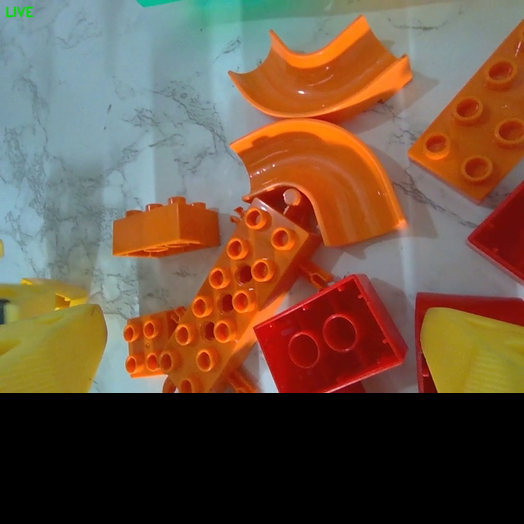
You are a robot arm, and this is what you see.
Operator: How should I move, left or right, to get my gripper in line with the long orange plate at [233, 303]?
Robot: To line up with the long orange plate at [233, 303], the gripper must shift left.
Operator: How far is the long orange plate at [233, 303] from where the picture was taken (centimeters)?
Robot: In camera coordinates, the long orange plate at [233, 303] has a depth of 13.7 cm.
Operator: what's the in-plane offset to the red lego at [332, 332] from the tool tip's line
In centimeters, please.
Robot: To aim the arm at the red lego at [332, 332], jog it 2.5 cm to the right and 2.2 cm down.
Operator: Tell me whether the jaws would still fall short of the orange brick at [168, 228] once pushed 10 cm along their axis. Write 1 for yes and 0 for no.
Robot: 0
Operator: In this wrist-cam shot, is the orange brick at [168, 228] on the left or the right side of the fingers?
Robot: To bring the tool in line with the orange brick at [168, 228], nudge it left.
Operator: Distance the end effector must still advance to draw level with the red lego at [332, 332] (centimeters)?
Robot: The forward distance from the fingertips along the tool axis to the red lego at [332, 332] is 1.7 cm.
